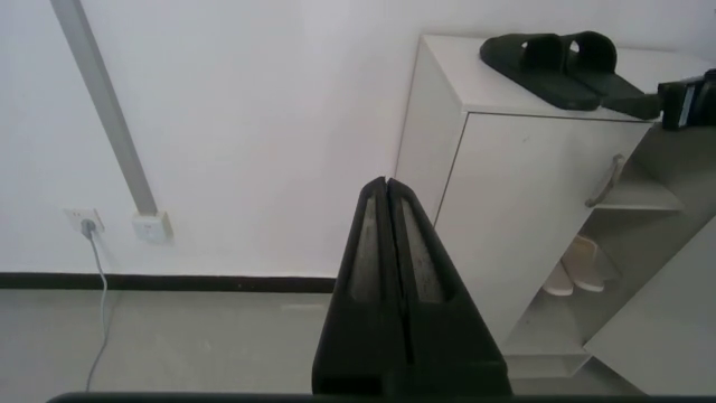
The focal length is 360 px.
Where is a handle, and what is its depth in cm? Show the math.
Location: (612, 175)
Edges: (592, 206), (623, 157)
Apparent size = sqrt((623 - 592)^2 + (206 - 157)^2) = 58 px
Real size: about 7.7 cm
Depth = focal length * real size / apparent size = 360 * 7.7 / 58 = 47.8 cm
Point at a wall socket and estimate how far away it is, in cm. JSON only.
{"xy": [78, 214], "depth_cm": 79.5}
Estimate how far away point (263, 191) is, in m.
0.789
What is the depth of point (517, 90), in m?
0.438
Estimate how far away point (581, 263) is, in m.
0.771
